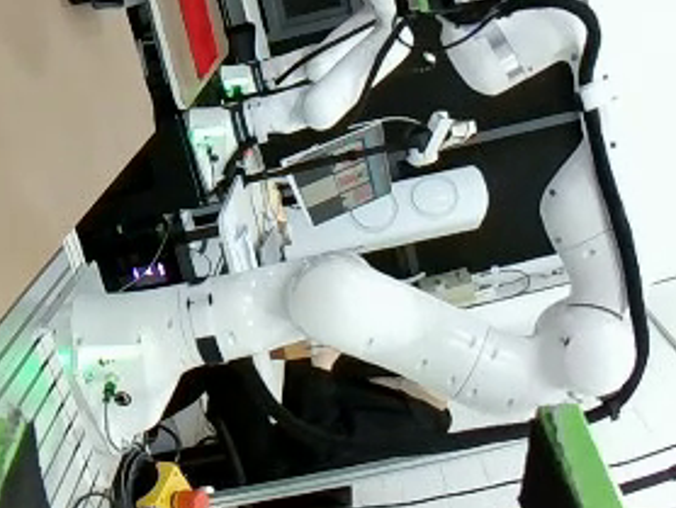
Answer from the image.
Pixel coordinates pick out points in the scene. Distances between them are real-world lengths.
* **distance from point (465, 482) to point (558, 358):** 297.7 cm
* **3D dist point (446, 266) to point (266, 273):** 445.8 cm
* **depth reading for point (465, 482):** 388.0 cm
* **point (558, 358) depth from viewpoint:** 106.1 cm
* **point (266, 273) camera range:** 110.2 cm
* **point (44, 239) vs point (446, 266) farther:** point (446, 266)
* **depth to point (599, 244):** 104.4 cm
